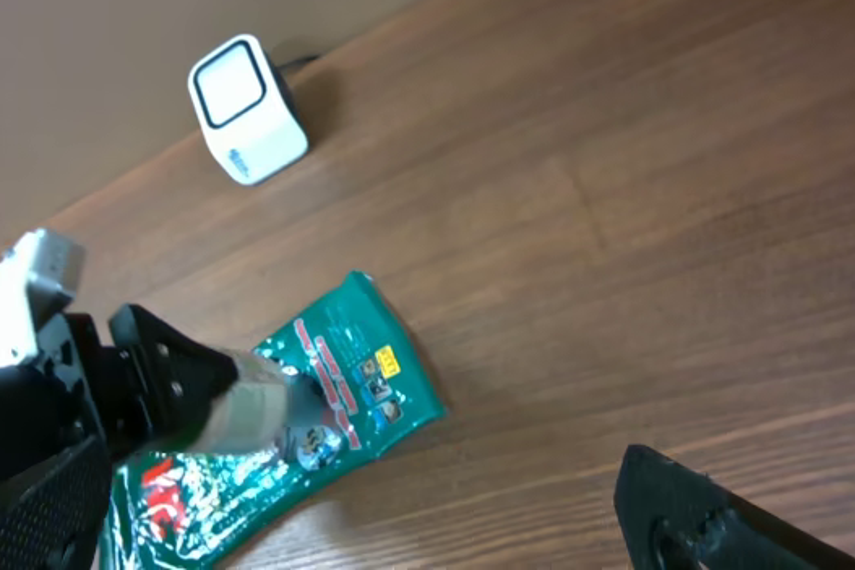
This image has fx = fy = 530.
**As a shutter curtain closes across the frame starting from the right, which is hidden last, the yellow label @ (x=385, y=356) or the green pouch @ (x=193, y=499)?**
the green pouch

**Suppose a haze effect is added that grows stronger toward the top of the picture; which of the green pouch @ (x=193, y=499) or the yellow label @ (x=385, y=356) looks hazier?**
the yellow label

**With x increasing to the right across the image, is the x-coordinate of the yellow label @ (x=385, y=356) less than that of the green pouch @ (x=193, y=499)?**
no

